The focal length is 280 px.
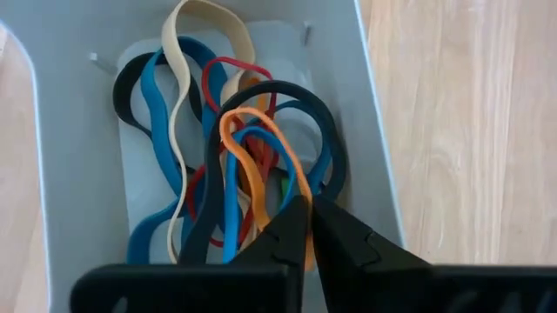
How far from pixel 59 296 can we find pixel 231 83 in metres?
0.12

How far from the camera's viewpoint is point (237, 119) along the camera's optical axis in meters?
0.13

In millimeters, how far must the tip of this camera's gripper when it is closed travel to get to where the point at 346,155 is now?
41

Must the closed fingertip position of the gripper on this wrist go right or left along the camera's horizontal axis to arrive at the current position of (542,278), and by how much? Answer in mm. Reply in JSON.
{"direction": "right", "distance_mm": 22}

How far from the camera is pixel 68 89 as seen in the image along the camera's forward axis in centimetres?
13.6

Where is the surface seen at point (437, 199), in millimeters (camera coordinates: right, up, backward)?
(98, -25, -173)

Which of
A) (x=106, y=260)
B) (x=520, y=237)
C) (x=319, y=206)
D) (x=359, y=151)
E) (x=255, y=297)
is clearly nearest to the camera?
(x=255, y=297)

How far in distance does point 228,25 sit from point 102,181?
0.378ft

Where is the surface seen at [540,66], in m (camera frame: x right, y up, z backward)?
(0.169, 0.060, -0.181)

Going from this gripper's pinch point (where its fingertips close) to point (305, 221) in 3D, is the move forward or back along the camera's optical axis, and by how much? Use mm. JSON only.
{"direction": "back", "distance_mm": 24}

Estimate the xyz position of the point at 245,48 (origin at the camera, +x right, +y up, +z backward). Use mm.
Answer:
(-21, 67, -171)

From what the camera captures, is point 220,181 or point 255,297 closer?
point 255,297

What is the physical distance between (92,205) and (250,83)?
106 millimetres

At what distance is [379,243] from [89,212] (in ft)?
0.46

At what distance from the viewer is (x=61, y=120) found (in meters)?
0.13

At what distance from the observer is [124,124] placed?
0.575 ft

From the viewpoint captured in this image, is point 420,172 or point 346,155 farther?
point 420,172

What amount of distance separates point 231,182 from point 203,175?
0.02 metres

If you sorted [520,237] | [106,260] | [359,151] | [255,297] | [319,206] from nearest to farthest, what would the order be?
[255,297]
[319,206]
[359,151]
[106,260]
[520,237]

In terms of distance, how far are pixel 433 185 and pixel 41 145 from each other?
20.6cm

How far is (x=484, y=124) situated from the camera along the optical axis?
17.8 centimetres

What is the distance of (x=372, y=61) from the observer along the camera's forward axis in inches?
7.20

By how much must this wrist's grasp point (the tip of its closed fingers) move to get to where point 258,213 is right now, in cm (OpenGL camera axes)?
(-1.9, -0.4, -0.9)

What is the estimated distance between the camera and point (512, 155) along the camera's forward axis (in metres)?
0.17

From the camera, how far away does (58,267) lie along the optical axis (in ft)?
0.39

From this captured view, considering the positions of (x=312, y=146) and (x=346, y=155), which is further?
(x=312, y=146)

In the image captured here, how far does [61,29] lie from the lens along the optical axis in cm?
13.4
